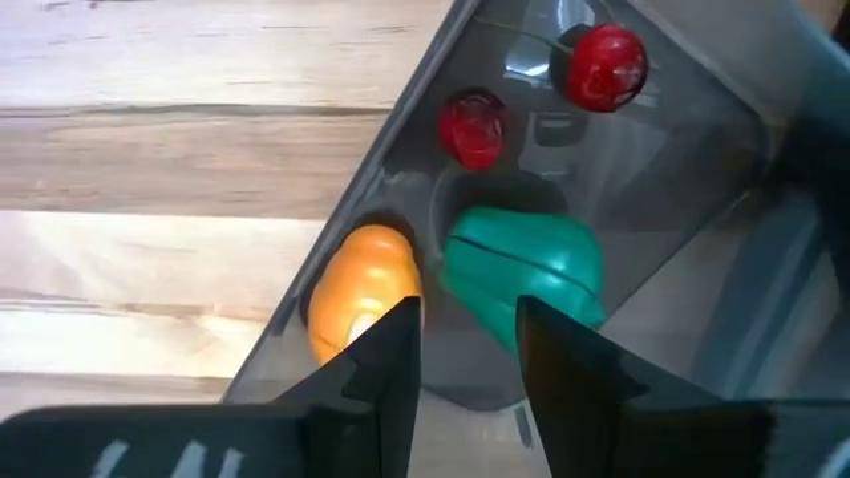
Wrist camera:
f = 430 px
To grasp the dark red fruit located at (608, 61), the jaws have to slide right.
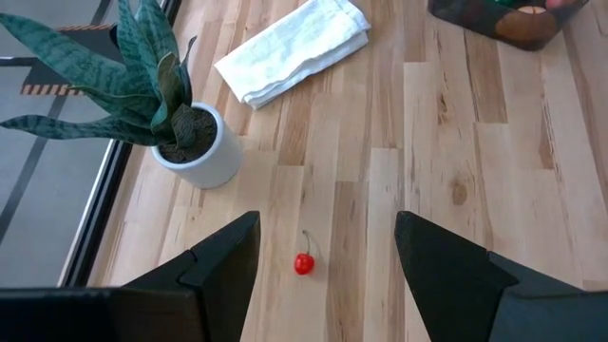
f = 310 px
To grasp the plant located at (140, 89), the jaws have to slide left.
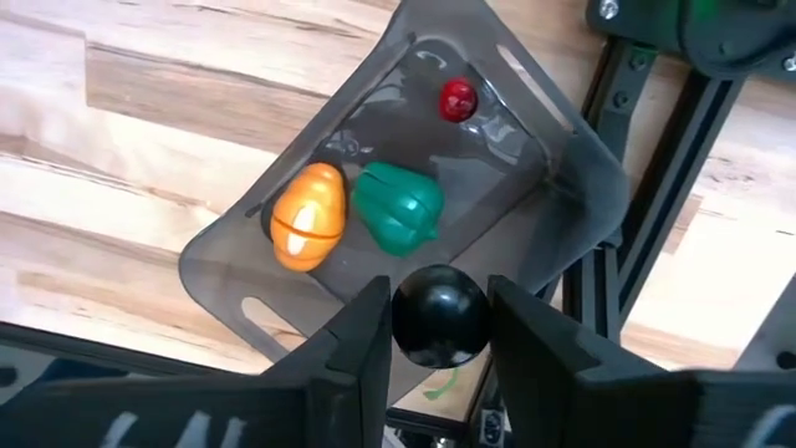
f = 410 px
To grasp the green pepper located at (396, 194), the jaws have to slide left.
